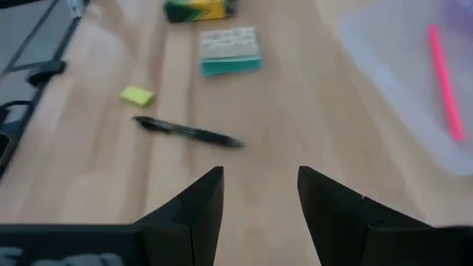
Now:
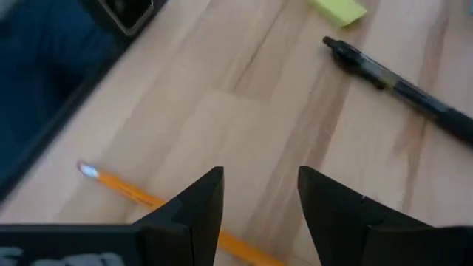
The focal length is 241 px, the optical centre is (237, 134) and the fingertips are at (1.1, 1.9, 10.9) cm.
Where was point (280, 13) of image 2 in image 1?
[108, 109]
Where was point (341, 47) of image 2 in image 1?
[142, 119]
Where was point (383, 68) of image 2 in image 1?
[165, 122]
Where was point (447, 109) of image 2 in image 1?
[197, 131]
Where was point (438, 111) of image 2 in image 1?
[194, 134]
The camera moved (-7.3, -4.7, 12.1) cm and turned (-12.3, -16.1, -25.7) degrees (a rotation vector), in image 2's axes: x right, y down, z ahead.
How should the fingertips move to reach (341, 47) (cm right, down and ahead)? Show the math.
In image 1: (142, 119)
Lens distortion: small
With the camera's turn undone = (142, 119) rotated by (12.3, 16.1, 25.7) degrees = (236, 44)
Disparity in x = 236 - 341 = -105 px
Pixels from centre = 236 - 237 = -1 px
Depth = (focal length * move right - pixels from centre * move ahead) / disparity = (241 * (-7.3) - (-1) * 12.1) / (-105) = (-1759.3 - (-12.1)) / (-105) = -1747.2 / (-105) = 16.6 cm
Right of the camera = (x - centre x) * depth / focal length = (341 - 237) * 16.6 / 241 = 7.2 cm
Down from the camera = (y - centre y) * depth / focal length = (47 - 134) * 16.6 / 241 = -6.0 cm
From the fingertips = (right, down, depth) - fingertips = (7.2, -6.0, 16.6) - (1.1, 1.9, 10.9) = (6.1, -7.9, 5.7) cm
Is that point where the fingertips would close? no
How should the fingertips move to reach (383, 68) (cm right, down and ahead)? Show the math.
In image 1: (165, 122)
Lens distortion: small
With the camera's turn undone = (165, 122) rotated by (12.3, 16.1, 25.7) degrees = (255, 56)
Disparity in x = 255 - 383 = -128 px
Pixels from centre = 255 - 237 = 18 px
Depth = (focal length * move right - pixels from centre * move ahead) / disparity = (241 * (-7.3) - 18 * 12.1) / (-128) = (-1759.3 - 217.8) / (-128) = -1977.1 / (-128) = 15.4 cm
Right of the camera = (x - centre x) * depth / focal length = (383 - 237) * 15.4 / 241 = 9.3 cm
Down from the camera = (y - centre y) * depth / focal length = (68 - 134) * 15.4 / 241 = -4.2 cm
From the fingertips = (right, down, depth) - fingertips = (9.3, -4.2, 15.4) - (1.1, 1.9, 10.9) = (8.2, -6.1, 4.5) cm
Is that point where the fingertips would close? no
